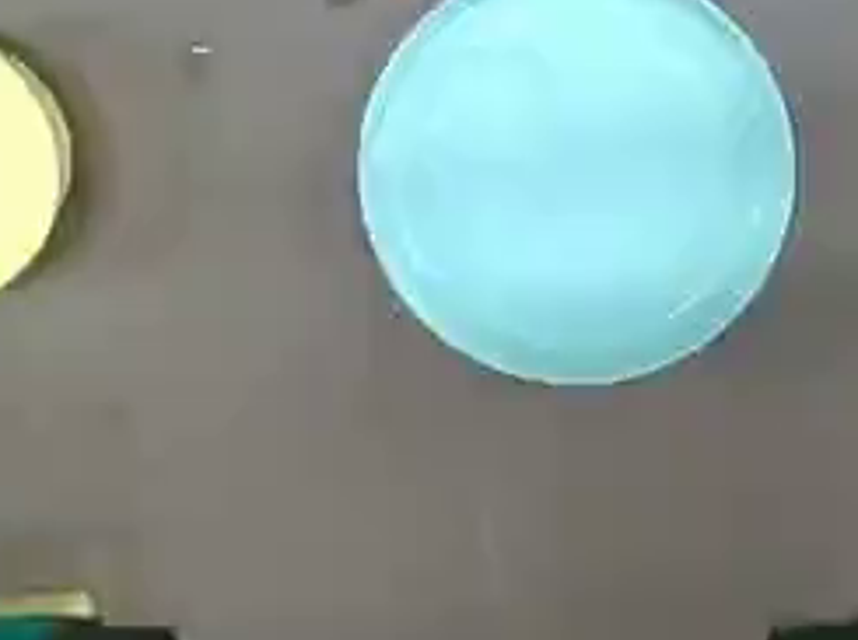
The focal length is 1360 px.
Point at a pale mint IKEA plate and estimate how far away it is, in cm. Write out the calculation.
Position in the image: (576, 173)
Opposite edges: (358, 171), (793, 171)
Span in the image = 793 − 358 = 435 px
Real span ≈ 18.4 cm
Depth = focal length × real span ÷ span in the image = 1360 × 18.4 ÷ 435 = 57.5 cm
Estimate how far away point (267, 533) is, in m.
0.631
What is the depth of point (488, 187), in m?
0.590
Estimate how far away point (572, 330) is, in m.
0.600
